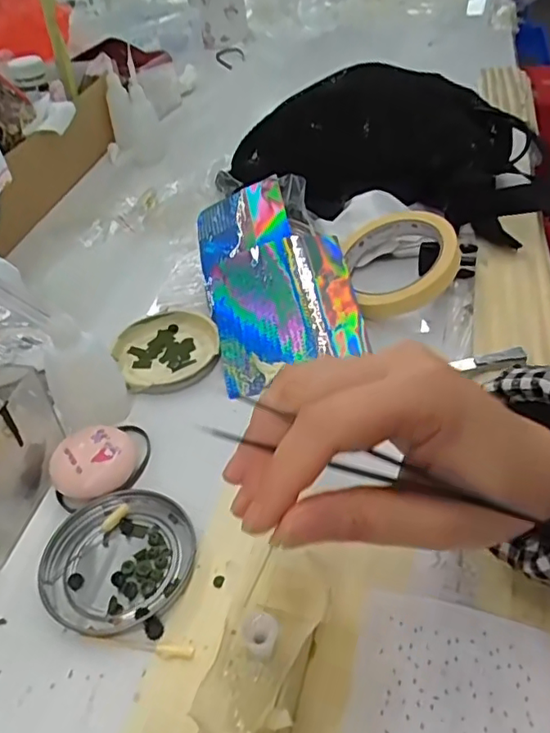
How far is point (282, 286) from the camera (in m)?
0.421
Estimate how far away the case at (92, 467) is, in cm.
34.6
